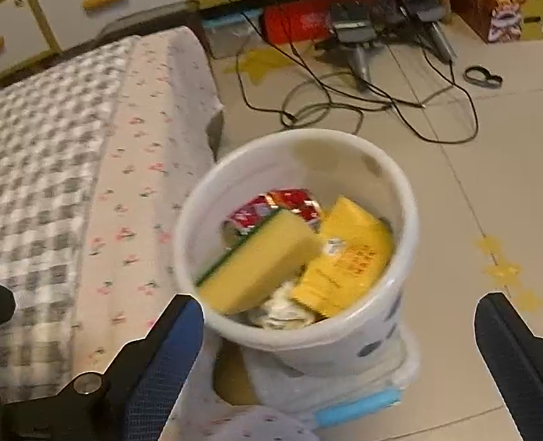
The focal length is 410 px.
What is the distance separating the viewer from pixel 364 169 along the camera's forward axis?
328 mm

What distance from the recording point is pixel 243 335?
253mm

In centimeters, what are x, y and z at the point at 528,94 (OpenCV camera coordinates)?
(54.7, -26.9, 72.2)

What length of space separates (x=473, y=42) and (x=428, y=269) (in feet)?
2.17

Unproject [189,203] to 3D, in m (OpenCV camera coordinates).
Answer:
(-0.067, -0.013, 0.331)

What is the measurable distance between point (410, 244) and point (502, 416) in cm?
35.0

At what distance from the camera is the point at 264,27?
95.1cm

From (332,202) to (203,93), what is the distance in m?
0.36

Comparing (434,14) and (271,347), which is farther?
(434,14)

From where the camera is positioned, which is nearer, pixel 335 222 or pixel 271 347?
pixel 271 347

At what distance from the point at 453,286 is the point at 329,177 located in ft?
0.98

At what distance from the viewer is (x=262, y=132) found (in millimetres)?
808

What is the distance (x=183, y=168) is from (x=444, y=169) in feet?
1.54

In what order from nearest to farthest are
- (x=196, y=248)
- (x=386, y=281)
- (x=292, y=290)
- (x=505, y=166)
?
(x=386, y=281), (x=292, y=290), (x=196, y=248), (x=505, y=166)

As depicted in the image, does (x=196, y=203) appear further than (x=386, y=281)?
Yes

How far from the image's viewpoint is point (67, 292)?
11.33 inches

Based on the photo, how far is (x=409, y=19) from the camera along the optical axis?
0.82m

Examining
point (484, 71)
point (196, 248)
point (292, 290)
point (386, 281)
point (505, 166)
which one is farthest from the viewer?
point (484, 71)

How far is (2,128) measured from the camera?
47.2 centimetres

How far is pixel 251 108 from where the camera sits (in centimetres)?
86.3

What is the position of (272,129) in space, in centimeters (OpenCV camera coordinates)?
(-0.1, -18.1, 80.8)

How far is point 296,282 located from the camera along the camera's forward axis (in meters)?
0.31

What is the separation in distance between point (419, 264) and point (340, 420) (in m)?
0.29
